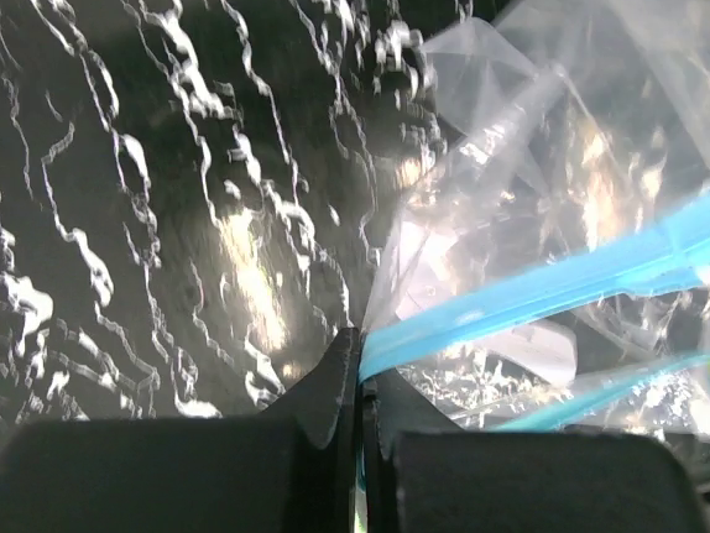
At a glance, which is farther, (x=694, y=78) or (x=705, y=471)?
(x=705, y=471)

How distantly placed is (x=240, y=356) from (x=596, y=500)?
1.127ft

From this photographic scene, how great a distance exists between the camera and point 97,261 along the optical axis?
334 mm

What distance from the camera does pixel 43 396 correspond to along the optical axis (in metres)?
0.36

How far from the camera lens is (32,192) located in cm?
32.1

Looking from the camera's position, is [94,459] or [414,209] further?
[414,209]

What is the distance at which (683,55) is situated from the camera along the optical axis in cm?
31.3

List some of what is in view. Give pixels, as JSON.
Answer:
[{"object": "strip", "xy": [552, 288]}]

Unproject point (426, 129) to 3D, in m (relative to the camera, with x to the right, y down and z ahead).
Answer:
(0.047, -0.090, 0.319)

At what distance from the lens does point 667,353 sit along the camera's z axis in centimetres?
37.0

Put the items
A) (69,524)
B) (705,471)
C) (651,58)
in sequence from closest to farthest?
(69,524)
(651,58)
(705,471)

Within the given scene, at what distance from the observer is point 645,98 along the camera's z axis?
1.049 feet

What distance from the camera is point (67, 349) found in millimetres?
349

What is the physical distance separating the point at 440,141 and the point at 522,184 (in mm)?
65

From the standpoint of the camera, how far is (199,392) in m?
0.36

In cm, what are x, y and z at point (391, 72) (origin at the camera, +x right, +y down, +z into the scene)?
(2.3, -12.4, 30.9)

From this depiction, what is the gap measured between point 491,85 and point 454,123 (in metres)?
0.03

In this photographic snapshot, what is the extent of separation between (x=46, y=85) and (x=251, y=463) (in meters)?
0.35
